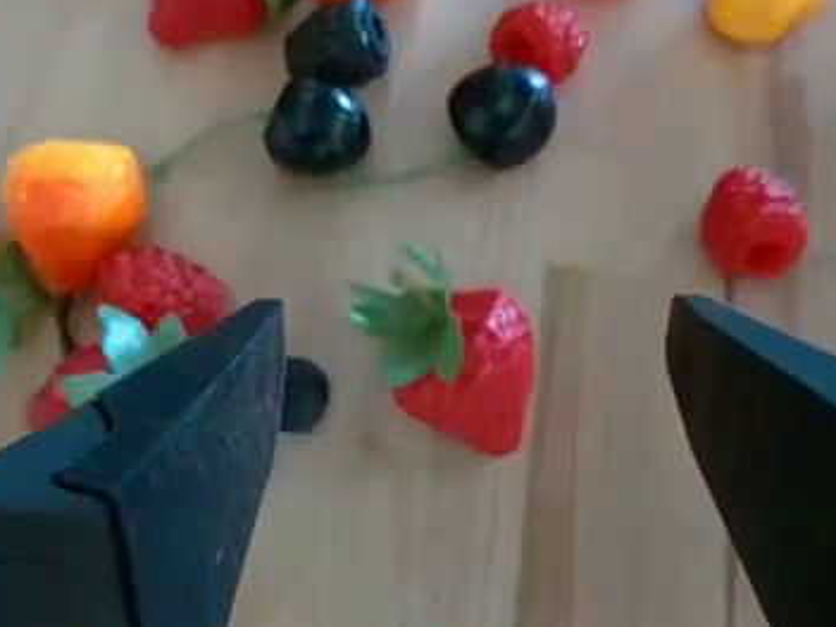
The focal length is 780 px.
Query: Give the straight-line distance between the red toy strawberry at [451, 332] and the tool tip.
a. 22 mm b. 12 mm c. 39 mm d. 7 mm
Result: c.
